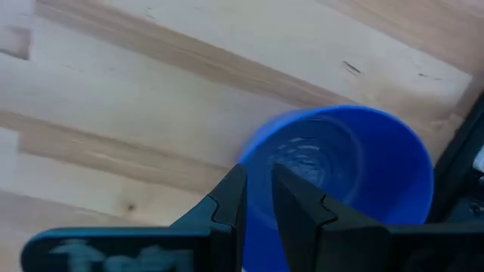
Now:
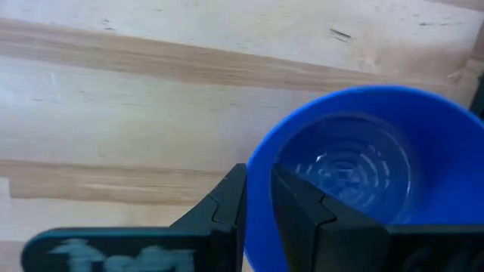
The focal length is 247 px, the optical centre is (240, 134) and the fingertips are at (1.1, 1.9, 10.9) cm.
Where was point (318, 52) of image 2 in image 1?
[329, 79]
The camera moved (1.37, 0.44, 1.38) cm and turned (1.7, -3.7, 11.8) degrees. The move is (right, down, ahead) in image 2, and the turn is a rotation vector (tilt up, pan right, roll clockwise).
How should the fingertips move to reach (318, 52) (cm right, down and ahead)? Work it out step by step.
Match in image 1: (329, 79)
Lens distortion: small
With the camera's turn undone = (329, 79) rotated by (-1.7, 3.7, -11.8) degrees = (334, 66)
Shift in x = 334 - 318 = 16 px
Pixels from centre = 334 - 240 = 94 px
Depth = (focal length · move right - pixels from centre · move ahead) / shift = (247 · 1.37 - 94 · 1.38) / 16 = (338.39 - 129.72) / 16 = 208.67 / 16 = 13.0 cm
Right of the camera = (x - centre x) · depth / focal length = (318 - 240) · 13.0 / 247 = 4.1 cm
Down from the camera = (y - centre y) · depth / focal length = (52 - 134) · 13.0 / 247 = -4.3 cm
Offset = (right, down, depth) - fingertips = (4.1, -4.3, 13.0) - (1.1, 1.9, 10.9) = (3.0, -6.2, 2.1) cm
Between the fingers? no
